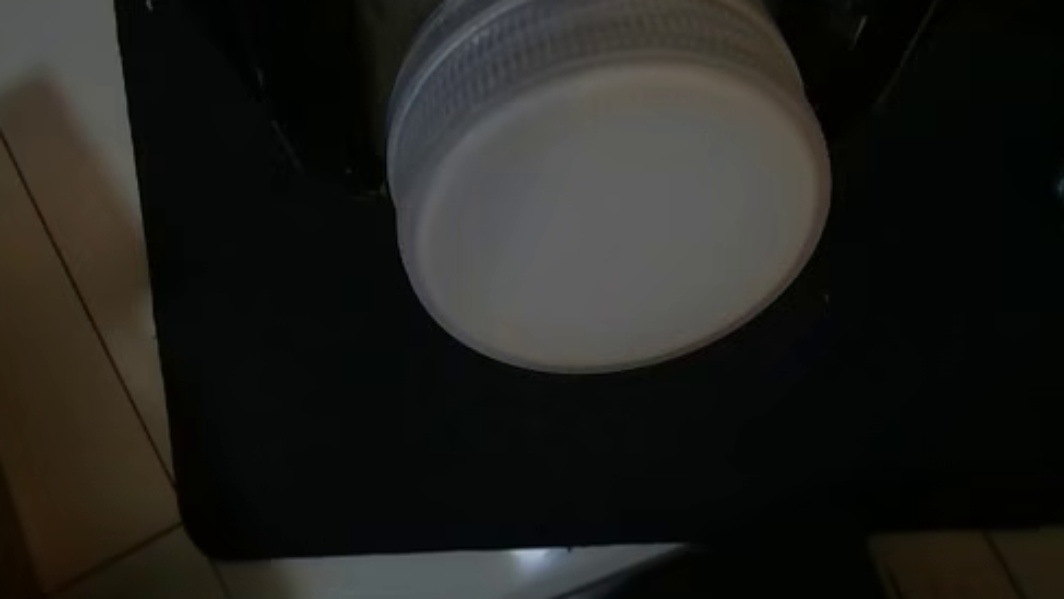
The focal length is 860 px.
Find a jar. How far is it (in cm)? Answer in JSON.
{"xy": [595, 123], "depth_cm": 6.0}
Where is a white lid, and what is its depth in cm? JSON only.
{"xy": [608, 167], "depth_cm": 6.3}
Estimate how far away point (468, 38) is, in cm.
6.6
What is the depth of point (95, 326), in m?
0.75
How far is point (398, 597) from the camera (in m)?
0.68
